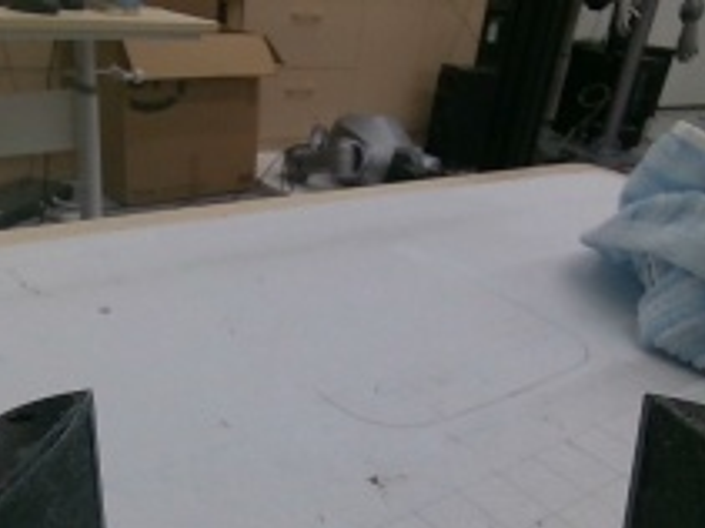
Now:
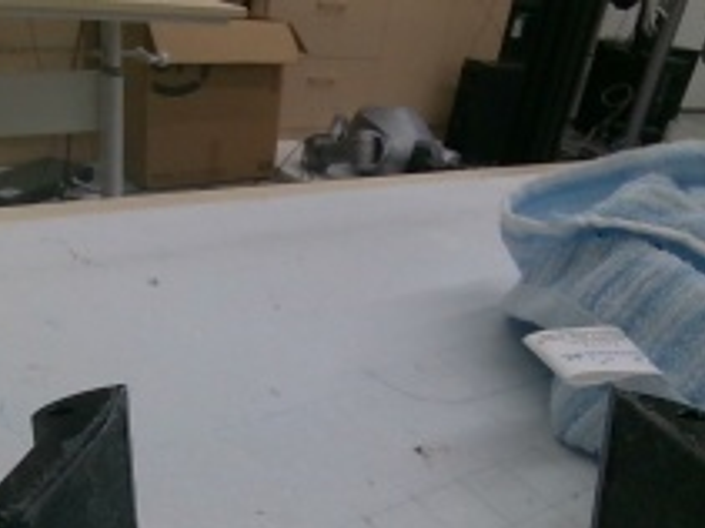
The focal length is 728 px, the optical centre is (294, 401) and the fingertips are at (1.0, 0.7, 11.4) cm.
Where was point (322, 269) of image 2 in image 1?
[284, 288]
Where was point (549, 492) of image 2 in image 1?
[511, 521]
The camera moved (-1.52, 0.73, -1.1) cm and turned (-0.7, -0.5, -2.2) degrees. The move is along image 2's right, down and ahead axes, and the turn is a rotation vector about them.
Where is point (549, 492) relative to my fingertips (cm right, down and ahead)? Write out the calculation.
Same point in image 1: (511, 521)
Lens distortion: small
Without the rotation = (511, 521) rotated by (0.7, 0.5, 2.2) degrees = (513, 521)
Shift in x = 513 - 549 = -36 px
Pixels from centre = 513 - 294 = 219 px
Depth = (focal length × move right - pixels from centre × move ahead) / shift = (728 × (-1.52) - 219 × (-1.1)) / (-36) = (-1106.56 - (-240.9)) / (-36) = -865.66 / (-36) = 24.0 cm
Right of the camera = (x - centre x) × depth / focal length = (549 - 294) × 24.0 / 728 = 8.4 cm
Down from the camera = (y - centre y) × depth / focal length = (492 - 401) × 24.0 / 728 = 3.0 cm
Offset = (right, down, depth) - fingertips = (8.4, 3.0, 24.0) - (1.0, 0.7, 11.4) = (7.4, 2.3, 12.6) cm
If I closed now, would that point be between the fingertips? no
